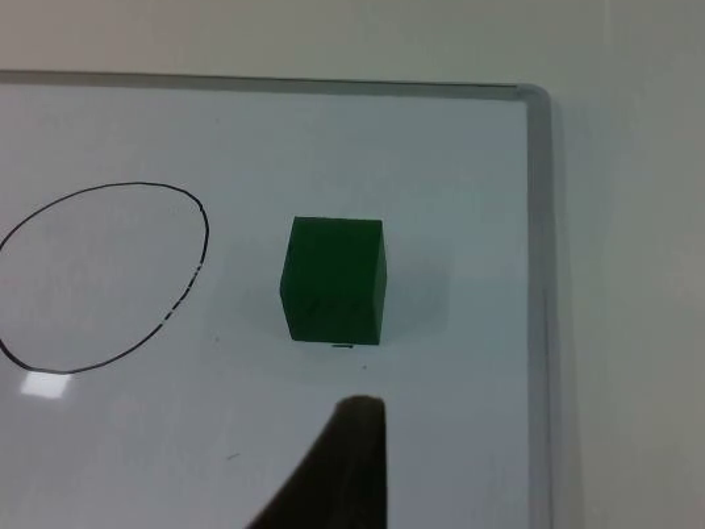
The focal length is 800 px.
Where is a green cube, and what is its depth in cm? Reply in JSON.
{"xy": [333, 280], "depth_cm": 39.8}
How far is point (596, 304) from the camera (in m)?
0.448
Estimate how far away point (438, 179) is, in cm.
51.5
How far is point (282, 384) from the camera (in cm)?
41.9
